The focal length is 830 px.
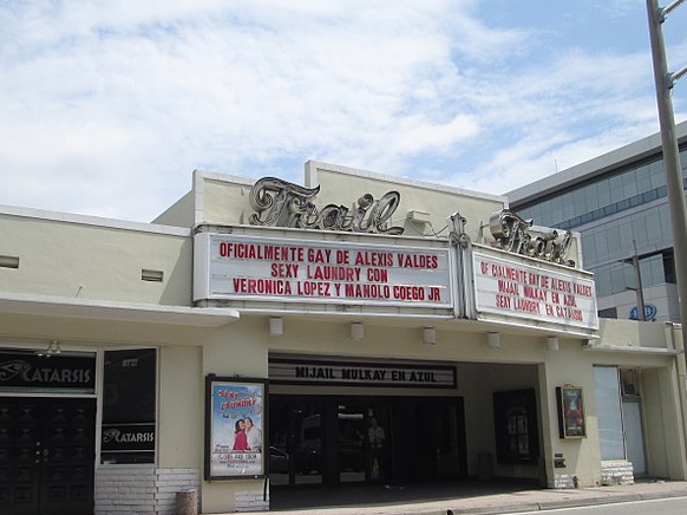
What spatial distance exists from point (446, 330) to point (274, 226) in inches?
206

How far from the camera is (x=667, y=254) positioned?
215 feet

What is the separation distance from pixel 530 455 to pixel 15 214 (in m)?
14.3

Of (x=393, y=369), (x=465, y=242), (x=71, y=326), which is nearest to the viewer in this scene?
(x=71, y=326)

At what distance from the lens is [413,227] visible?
1995cm

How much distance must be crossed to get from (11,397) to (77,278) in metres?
2.58

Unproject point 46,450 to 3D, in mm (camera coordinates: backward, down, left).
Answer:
(-15455, 3636, 5594)

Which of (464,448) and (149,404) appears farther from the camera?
(464,448)

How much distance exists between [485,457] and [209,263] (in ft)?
37.6

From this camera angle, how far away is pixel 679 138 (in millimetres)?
63575

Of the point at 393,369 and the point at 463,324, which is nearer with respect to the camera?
the point at 463,324

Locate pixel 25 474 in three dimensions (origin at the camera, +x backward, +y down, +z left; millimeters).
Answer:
(-15194, 4017, 5902)

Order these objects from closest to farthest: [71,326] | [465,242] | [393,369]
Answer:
[71,326] < [465,242] < [393,369]

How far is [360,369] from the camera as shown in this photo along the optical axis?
22545 millimetres

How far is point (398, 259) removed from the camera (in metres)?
17.9

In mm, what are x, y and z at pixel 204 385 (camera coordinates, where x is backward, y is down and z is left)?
(-16311, 2530, 2740)

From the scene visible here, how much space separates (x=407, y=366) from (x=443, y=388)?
4.66ft

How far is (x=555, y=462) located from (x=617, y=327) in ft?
16.3

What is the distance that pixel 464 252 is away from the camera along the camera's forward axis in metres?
18.7

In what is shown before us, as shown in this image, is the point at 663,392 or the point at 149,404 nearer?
the point at 149,404

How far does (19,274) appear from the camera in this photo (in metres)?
14.5

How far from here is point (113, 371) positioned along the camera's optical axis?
53.1 ft

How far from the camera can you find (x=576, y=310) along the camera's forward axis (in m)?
21.7
